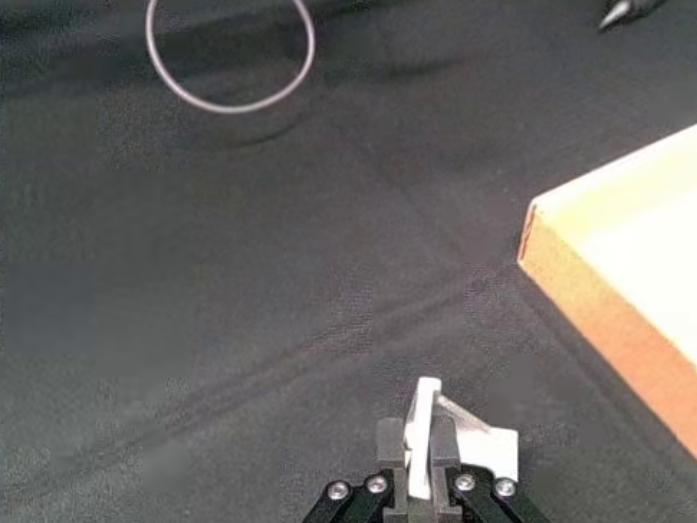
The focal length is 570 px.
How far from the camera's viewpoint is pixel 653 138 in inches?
12.03

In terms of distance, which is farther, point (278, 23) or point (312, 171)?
point (278, 23)

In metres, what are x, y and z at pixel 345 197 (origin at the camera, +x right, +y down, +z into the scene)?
(-0.001, -0.033, 0.287)

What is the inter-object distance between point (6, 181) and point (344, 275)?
0.19 metres

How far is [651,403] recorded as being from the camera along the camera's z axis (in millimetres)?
207

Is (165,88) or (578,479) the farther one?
(165,88)

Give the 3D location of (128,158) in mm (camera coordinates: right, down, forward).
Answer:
(-120, -56, 311)

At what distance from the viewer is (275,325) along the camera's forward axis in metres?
0.24

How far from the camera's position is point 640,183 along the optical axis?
0.25 metres

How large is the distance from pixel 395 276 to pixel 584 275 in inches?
3.16

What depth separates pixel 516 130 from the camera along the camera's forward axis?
0.31 m

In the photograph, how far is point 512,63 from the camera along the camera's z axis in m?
0.35

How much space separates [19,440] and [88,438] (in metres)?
0.03

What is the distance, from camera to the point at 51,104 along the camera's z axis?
1.127 ft

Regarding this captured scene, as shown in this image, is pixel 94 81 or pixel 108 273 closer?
pixel 108 273

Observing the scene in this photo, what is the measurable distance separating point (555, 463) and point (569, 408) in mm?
22

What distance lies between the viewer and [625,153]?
30.0 centimetres
